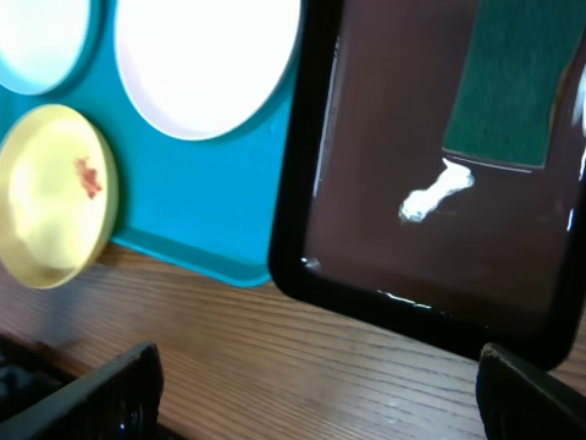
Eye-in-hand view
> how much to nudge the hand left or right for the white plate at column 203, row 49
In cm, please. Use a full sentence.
Seen from the wrist camera, the white plate at column 203, row 49 is offset from the fingertips by 9.8 centimetres to the left.
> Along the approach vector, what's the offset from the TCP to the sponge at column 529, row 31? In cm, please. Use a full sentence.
Only counting the approach direction, the sponge at column 529, row 31 is forward of the fingertip plane by 16.1 centimetres.
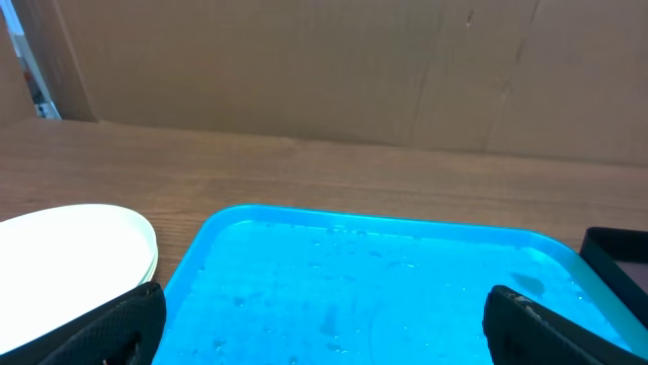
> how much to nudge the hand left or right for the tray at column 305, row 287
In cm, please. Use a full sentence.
Seen from the wrist camera, the tray at column 305, row 287 is offset from the fingertips by 1.8 centimetres to the left.
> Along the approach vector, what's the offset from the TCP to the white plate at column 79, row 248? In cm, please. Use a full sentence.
Only counting the approach direction, the white plate at column 79, row 248 is forward of the fingertip plane by 18.7 centimetres.
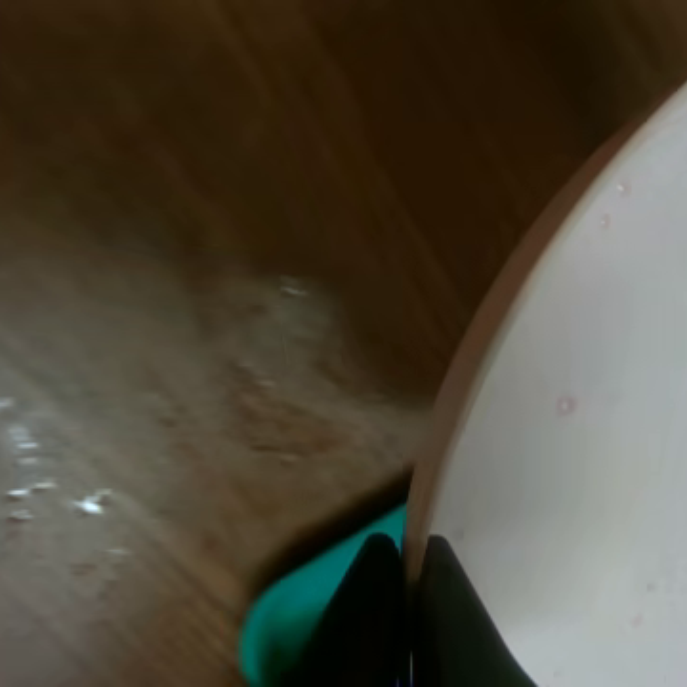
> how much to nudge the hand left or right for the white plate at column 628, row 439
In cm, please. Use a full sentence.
Seen from the wrist camera, the white plate at column 628, row 439 is offset from the fingertips by 3.7 centimetres to the right.
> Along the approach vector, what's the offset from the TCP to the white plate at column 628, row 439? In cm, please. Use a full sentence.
Only counting the approach direction, the white plate at column 628, row 439 is forward of the fingertip plane by 1.2 centimetres.
